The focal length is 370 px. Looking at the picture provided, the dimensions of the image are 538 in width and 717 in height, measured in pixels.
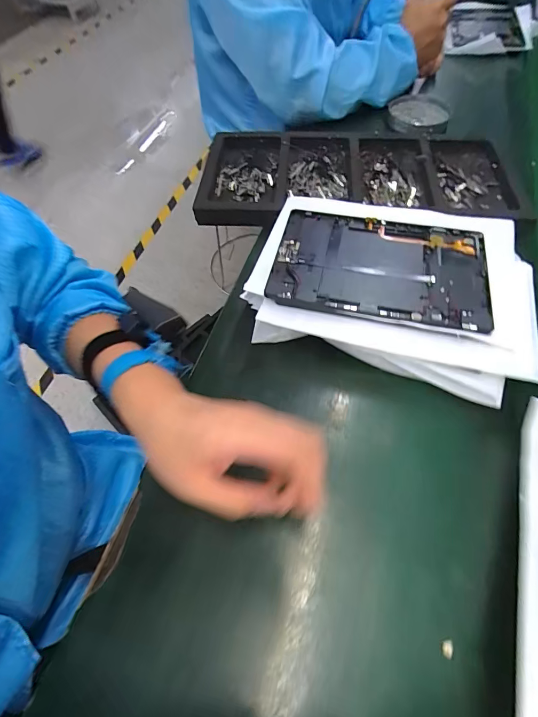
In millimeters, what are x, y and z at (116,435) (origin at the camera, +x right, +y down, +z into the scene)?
(-259, 131, 619)

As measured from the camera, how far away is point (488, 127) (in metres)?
0.84

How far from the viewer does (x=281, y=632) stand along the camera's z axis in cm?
30.3

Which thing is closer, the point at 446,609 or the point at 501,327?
the point at 446,609

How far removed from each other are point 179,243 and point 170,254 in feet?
0.23

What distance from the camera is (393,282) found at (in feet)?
1.34

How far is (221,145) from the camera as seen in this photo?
2.257 feet

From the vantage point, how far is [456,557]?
0.33 metres

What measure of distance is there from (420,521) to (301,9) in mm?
902

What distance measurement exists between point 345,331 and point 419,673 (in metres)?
0.30

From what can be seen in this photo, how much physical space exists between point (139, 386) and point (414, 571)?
292 millimetres

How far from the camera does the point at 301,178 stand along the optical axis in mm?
602

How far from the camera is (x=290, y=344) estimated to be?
444mm

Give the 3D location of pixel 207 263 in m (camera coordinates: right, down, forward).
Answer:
(-0.269, -0.416, 1.595)

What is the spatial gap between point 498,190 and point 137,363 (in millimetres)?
581

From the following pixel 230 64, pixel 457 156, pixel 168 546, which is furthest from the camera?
pixel 230 64

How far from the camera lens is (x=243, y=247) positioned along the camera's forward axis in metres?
1.61

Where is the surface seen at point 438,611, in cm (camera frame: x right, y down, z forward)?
(14.2, 21.2, 30.7)

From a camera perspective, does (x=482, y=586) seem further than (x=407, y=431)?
No

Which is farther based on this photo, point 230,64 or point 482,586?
point 230,64

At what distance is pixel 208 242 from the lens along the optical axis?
1573 millimetres

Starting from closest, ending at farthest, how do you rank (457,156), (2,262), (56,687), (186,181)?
(2,262)
(56,687)
(457,156)
(186,181)

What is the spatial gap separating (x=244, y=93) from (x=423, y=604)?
96.2 centimetres
